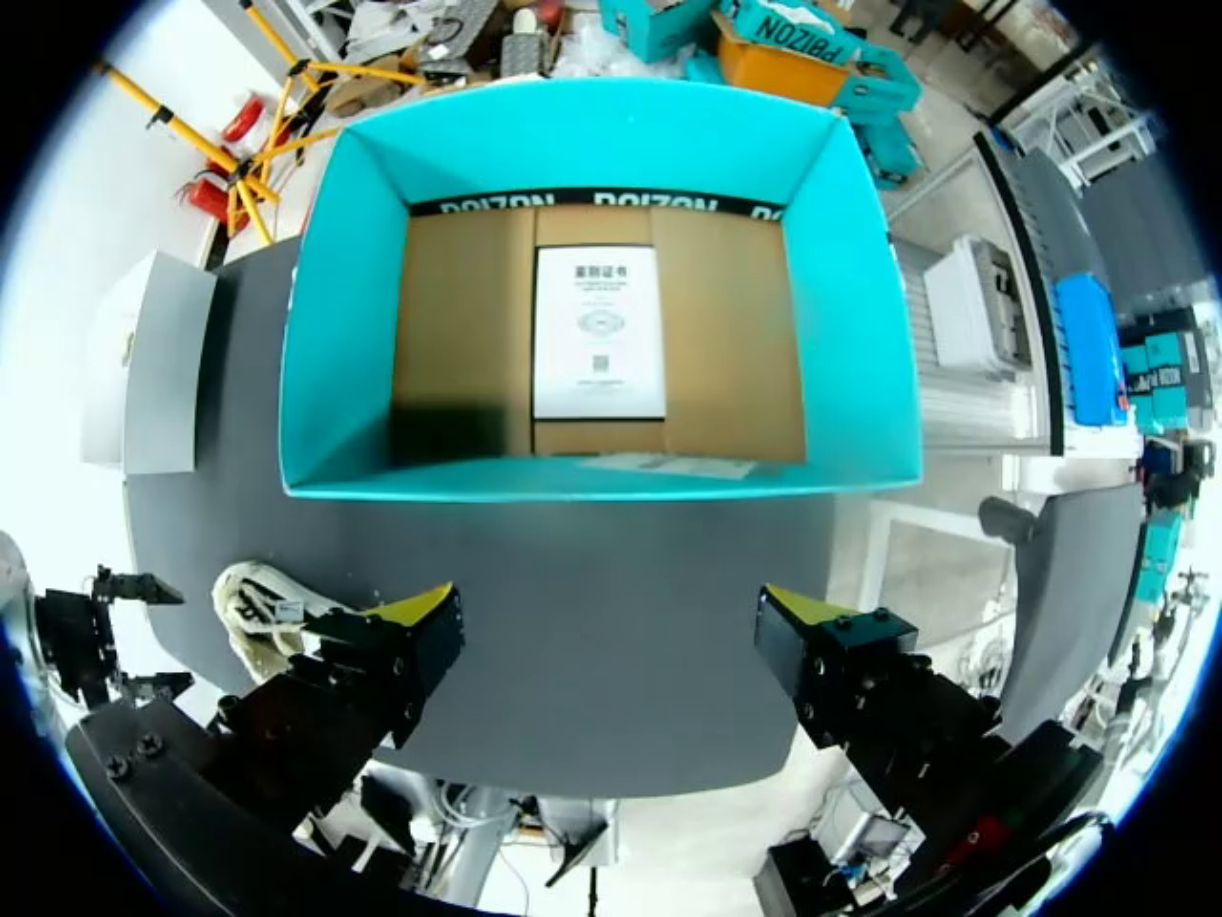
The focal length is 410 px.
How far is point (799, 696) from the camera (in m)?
0.081
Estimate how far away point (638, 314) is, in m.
0.346
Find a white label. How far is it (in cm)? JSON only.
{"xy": [600, 367], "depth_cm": 34.7}
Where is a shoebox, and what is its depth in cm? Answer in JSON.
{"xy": [728, 358], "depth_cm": 34.5}
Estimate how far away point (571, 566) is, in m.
0.349
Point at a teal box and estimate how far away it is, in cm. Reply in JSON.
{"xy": [694, 138], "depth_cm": 24.6}
